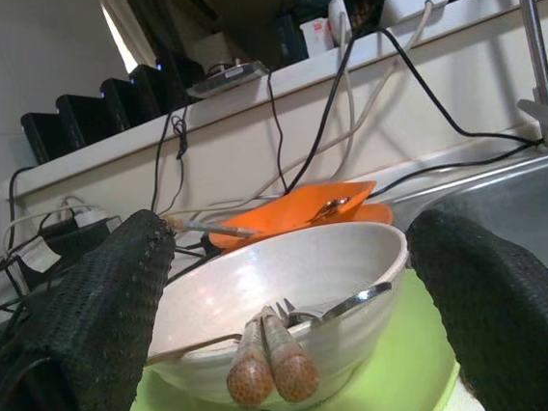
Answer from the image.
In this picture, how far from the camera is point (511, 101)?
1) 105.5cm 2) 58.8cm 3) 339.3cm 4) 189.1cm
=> 2
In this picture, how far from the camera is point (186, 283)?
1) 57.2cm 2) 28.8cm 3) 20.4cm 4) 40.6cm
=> 2
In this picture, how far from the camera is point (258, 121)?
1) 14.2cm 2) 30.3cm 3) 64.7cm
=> 3
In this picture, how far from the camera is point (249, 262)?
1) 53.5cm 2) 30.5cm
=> 2
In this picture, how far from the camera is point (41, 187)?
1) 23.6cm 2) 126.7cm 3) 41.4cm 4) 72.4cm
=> 4
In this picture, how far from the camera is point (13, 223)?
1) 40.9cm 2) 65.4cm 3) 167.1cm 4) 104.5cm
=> 2
